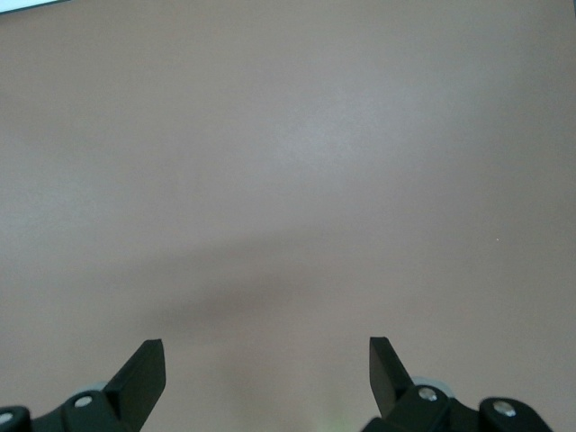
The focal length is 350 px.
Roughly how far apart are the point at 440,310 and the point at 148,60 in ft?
2.369

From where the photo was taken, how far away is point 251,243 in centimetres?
66.3

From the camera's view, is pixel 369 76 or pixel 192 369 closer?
pixel 369 76

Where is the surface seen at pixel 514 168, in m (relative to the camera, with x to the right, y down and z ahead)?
(0.416, -0.090, 0.641)

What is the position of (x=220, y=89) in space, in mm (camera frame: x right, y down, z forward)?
(-129, -234, 635)

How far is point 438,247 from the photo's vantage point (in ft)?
2.155

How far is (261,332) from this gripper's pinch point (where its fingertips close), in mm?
541

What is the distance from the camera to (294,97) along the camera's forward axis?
63.5 centimetres

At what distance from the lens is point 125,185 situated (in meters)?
0.655

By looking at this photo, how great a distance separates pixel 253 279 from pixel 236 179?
0.633ft

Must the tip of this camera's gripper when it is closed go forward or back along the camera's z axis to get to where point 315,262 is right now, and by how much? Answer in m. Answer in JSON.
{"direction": "forward", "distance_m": 0.500}

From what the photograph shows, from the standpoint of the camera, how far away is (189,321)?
2.219 feet

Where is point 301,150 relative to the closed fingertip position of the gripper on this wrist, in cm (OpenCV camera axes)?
(3.2, -18.3, 48.1)

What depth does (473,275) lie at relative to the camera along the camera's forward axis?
66.1 cm

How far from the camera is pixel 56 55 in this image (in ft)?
2.077

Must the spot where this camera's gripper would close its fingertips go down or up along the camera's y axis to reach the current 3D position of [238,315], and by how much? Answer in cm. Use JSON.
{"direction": "down", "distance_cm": 13.0}

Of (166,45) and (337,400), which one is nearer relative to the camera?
(166,45)

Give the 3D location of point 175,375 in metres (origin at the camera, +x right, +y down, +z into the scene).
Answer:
(-0.226, 0.313, 0.683)

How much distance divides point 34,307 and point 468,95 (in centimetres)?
91.8

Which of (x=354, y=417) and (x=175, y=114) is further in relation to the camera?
(x=354, y=417)

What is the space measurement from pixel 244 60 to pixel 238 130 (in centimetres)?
12.6

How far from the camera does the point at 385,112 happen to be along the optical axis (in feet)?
2.082

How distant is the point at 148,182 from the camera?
0.654m

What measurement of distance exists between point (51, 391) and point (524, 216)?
0.982 metres

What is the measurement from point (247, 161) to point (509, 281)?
1.803 feet
